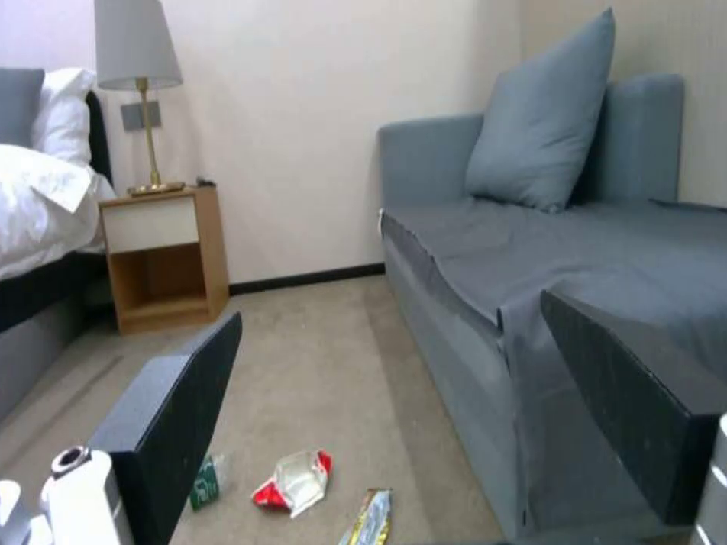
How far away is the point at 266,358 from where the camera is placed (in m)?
1.286

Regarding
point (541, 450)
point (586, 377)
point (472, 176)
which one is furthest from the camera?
point (472, 176)

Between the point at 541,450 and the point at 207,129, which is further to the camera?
the point at 207,129

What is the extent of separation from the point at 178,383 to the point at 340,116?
1888 millimetres

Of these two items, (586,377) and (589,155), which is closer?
(586,377)

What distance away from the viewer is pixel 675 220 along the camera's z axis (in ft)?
2.807

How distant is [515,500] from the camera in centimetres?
53.8

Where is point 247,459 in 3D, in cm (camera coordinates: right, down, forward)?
(-26.3, 31.6, 84.7)

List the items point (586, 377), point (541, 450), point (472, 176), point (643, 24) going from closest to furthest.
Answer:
1. point (586, 377)
2. point (541, 450)
3. point (643, 24)
4. point (472, 176)

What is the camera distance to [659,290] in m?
0.525

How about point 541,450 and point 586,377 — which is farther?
point 541,450

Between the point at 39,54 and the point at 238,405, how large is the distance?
5.353 feet

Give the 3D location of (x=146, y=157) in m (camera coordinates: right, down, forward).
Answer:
(-1.049, -0.417, 1.800)

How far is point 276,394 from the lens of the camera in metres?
1.075

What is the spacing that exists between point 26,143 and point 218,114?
733 mm

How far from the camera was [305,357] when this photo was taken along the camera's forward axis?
4.123 feet

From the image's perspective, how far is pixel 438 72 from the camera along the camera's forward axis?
6.184 ft

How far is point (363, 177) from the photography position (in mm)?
1931

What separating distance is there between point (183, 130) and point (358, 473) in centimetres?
157.9

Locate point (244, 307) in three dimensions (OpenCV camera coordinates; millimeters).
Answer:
(-560, 126, 1773)

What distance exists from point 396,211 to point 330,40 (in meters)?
0.815

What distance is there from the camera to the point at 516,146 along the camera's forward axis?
4.287 feet

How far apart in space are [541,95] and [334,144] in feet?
3.205
